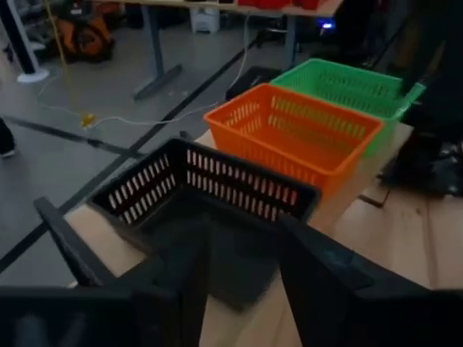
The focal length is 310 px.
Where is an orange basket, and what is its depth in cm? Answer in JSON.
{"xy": [279, 128], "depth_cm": 39.2}
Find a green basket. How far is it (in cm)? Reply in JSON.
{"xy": [363, 90], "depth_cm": 40.3}
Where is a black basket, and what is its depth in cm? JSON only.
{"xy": [189, 184], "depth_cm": 32.7}
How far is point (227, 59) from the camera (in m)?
3.291
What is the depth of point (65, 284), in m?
1.335
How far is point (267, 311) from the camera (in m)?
0.374
